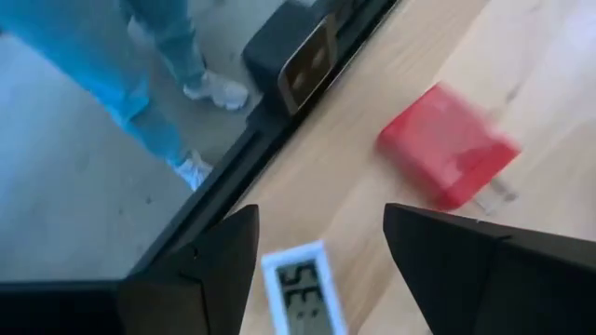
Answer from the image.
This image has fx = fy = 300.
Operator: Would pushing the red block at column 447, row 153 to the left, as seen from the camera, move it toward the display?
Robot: yes
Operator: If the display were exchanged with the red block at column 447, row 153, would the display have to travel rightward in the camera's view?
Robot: yes
